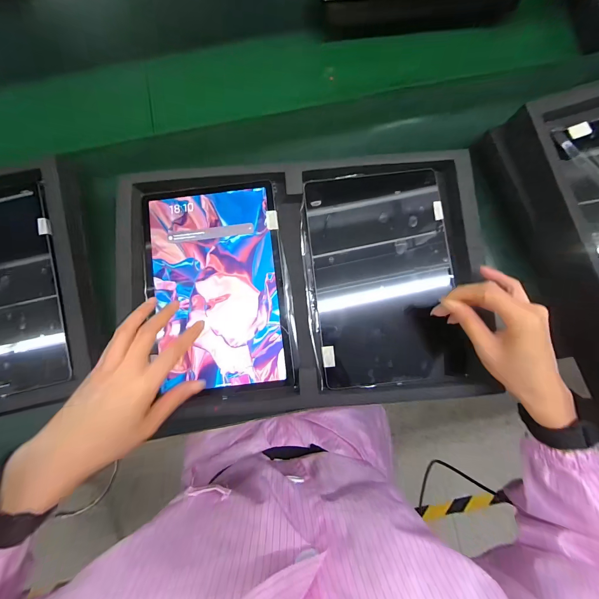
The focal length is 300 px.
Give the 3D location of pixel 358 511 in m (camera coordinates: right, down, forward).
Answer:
(0.051, 0.181, 0.255)

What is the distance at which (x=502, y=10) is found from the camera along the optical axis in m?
0.426

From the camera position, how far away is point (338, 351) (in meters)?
0.351

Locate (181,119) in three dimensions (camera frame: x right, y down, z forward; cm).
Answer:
(-20.9, -32.0, 52.9)

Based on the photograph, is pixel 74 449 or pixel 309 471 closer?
pixel 74 449

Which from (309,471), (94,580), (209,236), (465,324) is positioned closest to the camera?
(94,580)

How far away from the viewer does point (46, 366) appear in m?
0.356

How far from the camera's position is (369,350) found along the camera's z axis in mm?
350

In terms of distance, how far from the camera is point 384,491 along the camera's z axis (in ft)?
0.994

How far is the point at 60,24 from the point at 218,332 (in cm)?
105.1

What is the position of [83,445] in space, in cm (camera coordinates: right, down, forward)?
(-16.0, 10.8, 22.1)

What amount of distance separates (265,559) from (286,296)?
240 millimetres

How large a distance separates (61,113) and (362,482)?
0.594 metres

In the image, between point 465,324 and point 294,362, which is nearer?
point 465,324

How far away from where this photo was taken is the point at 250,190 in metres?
0.373

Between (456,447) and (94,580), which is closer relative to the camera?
(94,580)

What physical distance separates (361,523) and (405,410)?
3.118ft

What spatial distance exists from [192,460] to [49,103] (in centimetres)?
54.6

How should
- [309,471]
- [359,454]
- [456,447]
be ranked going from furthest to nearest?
[456,447] > [359,454] > [309,471]

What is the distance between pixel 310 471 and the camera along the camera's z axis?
0.335 m

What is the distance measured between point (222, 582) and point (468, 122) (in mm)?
552

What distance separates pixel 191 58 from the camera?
49.7 centimetres

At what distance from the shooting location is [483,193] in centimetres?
39.8
